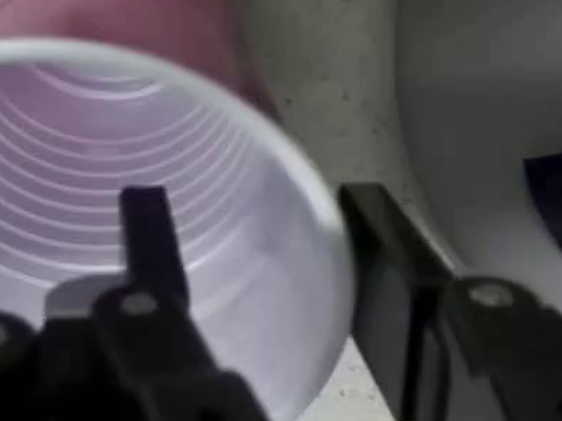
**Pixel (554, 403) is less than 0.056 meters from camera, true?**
No.

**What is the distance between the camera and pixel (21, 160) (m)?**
0.224 meters.

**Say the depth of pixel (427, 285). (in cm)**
14.0 centimeters.

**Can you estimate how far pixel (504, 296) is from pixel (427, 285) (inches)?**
0.4 inches.

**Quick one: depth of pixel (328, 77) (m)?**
0.280 meters.

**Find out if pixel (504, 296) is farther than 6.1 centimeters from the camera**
Yes.

